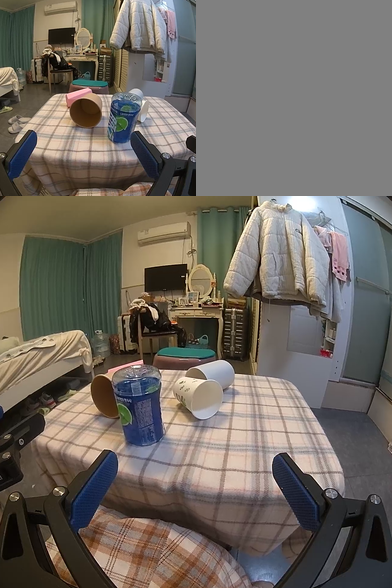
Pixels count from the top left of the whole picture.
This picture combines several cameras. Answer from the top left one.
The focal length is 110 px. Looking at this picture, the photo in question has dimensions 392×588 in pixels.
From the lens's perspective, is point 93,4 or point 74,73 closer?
point 74,73

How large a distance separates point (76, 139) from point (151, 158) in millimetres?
223

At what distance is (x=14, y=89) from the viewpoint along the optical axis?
1.39 m

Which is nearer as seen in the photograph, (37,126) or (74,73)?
(37,126)

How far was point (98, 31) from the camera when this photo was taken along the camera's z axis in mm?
2503

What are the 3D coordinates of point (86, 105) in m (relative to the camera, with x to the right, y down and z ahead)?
(-0.035, 0.025, 0.364)

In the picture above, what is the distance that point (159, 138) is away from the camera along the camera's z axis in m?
0.27

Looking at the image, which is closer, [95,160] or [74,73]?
[95,160]

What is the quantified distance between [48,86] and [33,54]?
1259 mm

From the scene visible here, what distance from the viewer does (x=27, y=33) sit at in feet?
8.27

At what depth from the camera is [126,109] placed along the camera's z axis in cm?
23.0

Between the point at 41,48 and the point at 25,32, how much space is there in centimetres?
86.0

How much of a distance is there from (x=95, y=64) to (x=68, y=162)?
2503 mm

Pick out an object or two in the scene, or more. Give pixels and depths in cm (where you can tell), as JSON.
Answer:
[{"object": "checked tablecloth", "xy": [87, 150], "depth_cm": 23.4}, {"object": "blue cut-off bottle cup", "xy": [122, 117], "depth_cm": 23.6}, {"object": "brown paper cup", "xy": [86, 110], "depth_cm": 36.9}, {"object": "pink block", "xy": [77, 96]}]

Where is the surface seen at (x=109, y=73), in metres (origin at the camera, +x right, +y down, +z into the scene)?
(0.254, -0.544, 2.482)

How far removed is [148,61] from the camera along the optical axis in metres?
1.43

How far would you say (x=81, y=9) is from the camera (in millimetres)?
2284

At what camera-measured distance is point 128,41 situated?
107.1 cm
